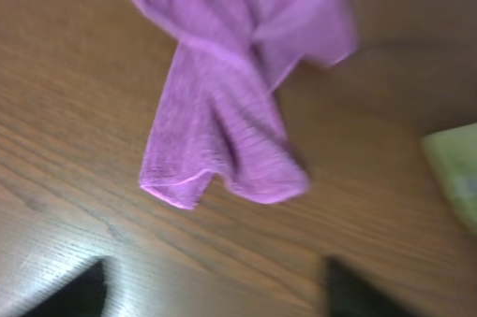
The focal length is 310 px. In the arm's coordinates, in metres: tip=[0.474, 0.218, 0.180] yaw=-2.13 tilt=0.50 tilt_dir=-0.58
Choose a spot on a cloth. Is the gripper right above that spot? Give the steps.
Cloth: pixel (469, 151)
Where the gripper would land: (210, 219)
Offset right in the image ≈ 0.243 m
Offset up in the image ≈ 0.065 m
Image right, in the arm's axes = (cos(yaw), sin(yaw)) = (cos(-2.13), sin(-2.13)) = (-0.531, -0.848)
Image up, in the arm's axes = (-sin(yaw), cos(yaw)) = (0.848, -0.531)
Move = offset right × image right + offset up × image up = 0.243 × (-0.531, -0.848) + 0.065 × (0.848, -0.531) = (-0.074, -0.241) m
Target = tip + move = (0.474, 0.218) + (-0.074, -0.241) = (0.400, -0.023) m
Distance to move = √((-0.074)² + (-0.241)²) = 0.252 m
Lined up (within 0.02 m)? 0.252 ≥ 0.02, so no
